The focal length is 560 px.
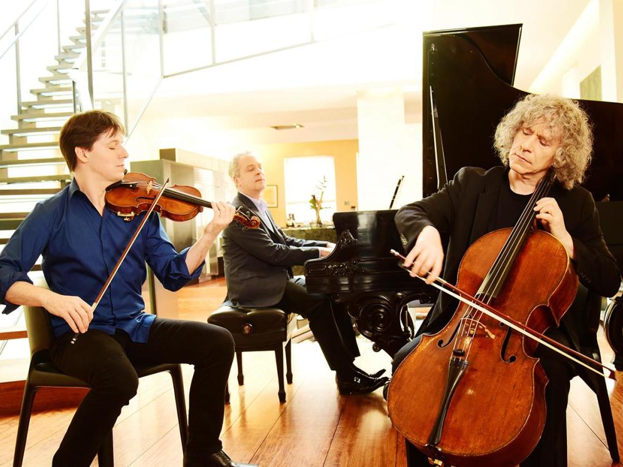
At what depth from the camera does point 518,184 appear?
162 centimetres

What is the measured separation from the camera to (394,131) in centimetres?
703

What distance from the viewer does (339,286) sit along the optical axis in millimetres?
2063

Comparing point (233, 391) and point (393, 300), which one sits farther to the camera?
point (233, 391)

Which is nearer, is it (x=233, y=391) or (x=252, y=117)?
(x=233, y=391)

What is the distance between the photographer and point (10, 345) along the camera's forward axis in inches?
171

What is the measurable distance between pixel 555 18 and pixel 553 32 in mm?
360

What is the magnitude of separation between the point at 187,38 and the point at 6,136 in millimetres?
1979

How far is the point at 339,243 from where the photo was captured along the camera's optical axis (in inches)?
81.5

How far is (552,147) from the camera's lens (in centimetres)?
153

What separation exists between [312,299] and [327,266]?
2.11 ft

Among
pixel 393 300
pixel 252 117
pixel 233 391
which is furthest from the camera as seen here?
pixel 252 117

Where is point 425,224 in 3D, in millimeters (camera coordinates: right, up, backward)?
(306, 23, -1501)

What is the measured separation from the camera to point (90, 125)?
1.71 meters

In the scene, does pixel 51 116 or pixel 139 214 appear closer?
pixel 139 214

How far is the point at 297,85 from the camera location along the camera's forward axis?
255 inches

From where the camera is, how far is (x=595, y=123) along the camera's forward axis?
7.57 feet

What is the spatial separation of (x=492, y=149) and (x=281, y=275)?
1113 millimetres

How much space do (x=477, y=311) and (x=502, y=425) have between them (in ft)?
0.89

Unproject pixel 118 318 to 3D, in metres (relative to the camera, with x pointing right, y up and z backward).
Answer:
(-0.58, -0.26, -1.70)

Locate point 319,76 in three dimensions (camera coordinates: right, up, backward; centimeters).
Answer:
(9, 180, -646)

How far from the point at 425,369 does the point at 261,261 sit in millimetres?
1541

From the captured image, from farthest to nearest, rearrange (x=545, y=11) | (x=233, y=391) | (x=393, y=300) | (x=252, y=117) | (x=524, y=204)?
(x=252, y=117) → (x=545, y=11) → (x=233, y=391) → (x=393, y=300) → (x=524, y=204)
